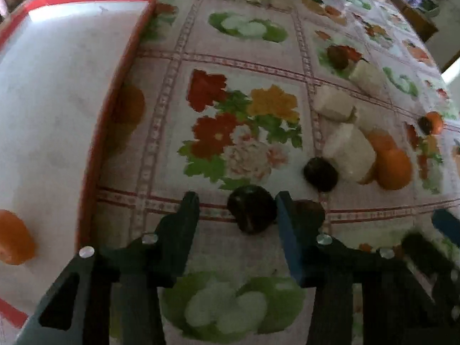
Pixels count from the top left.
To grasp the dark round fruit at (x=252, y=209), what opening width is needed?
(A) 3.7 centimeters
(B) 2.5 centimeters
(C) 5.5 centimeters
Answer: (B) 2.5 centimeters
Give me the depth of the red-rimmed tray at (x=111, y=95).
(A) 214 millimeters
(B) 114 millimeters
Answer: (B) 114 millimeters
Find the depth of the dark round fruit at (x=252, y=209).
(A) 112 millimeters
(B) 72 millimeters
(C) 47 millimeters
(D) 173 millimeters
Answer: (A) 112 millimeters
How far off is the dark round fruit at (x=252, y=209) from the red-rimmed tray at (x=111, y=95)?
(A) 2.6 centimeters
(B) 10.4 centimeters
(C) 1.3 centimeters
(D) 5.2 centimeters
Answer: (B) 10.4 centimeters
